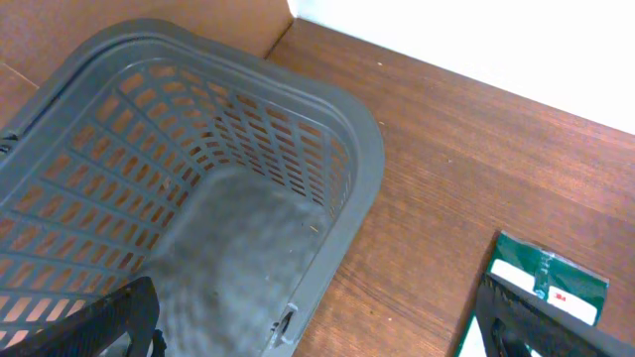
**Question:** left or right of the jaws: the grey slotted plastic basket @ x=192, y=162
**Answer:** Left

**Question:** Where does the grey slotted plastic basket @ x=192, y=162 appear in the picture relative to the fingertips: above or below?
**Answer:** Above

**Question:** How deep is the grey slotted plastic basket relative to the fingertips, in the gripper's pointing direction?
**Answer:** 36.9 centimetres

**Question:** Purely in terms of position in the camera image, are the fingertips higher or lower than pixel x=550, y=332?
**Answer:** Higher

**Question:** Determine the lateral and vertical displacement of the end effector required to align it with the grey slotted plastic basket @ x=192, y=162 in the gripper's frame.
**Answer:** Left: 18.6 centimetres, then down: 11.5 centimetres

